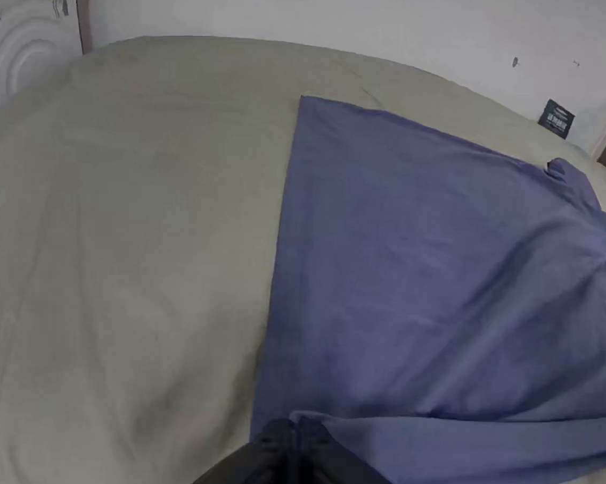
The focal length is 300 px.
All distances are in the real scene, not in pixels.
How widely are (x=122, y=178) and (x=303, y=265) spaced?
18.7 cm

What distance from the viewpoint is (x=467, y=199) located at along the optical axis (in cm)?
29.3

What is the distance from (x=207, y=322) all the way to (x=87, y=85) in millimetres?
579

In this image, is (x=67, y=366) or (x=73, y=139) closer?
(x=67, y=366)

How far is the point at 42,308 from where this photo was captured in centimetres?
15.1

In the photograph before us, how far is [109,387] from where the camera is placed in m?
0.128

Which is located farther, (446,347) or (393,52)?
(393,52)

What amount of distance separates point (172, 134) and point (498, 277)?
349mm

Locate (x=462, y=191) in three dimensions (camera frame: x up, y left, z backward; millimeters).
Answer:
(62, -174, -303)

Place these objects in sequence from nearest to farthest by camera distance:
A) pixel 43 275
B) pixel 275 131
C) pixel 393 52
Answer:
pixel 43 275
pixel 275 131
pixel 393 52

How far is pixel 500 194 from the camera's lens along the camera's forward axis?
12.42 inches

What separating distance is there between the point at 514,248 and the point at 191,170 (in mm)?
311

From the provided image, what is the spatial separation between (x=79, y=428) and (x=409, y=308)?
21.7 cm

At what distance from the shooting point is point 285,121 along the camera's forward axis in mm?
348

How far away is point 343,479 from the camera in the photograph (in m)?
0.061

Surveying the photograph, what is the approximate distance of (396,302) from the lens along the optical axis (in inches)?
7.66

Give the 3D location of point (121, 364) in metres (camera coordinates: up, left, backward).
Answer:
(-0.065, 0.102, -0.138)

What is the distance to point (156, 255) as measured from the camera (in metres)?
0.191

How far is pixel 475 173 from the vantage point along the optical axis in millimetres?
339

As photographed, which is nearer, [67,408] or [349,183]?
[67,408]

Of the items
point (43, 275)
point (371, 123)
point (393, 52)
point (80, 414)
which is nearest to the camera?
point (80, 414)

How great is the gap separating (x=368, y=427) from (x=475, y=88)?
1.240m

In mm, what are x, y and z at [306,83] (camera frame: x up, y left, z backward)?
(273, -8, -478)
